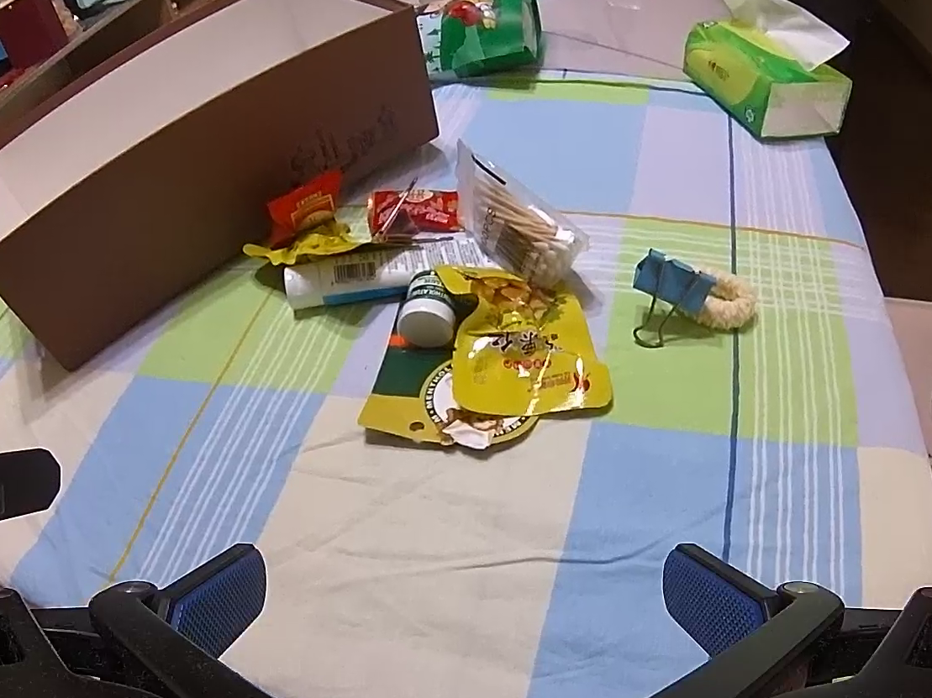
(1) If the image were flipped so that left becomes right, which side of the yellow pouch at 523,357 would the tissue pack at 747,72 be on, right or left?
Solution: left
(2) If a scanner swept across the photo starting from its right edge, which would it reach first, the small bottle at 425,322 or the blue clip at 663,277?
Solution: the blue clip
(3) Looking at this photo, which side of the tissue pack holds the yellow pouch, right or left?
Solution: left
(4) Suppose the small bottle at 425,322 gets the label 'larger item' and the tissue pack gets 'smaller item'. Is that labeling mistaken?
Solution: yes
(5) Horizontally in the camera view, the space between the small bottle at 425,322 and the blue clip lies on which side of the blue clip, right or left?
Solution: left
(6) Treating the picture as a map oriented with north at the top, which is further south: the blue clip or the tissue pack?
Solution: the blue clip
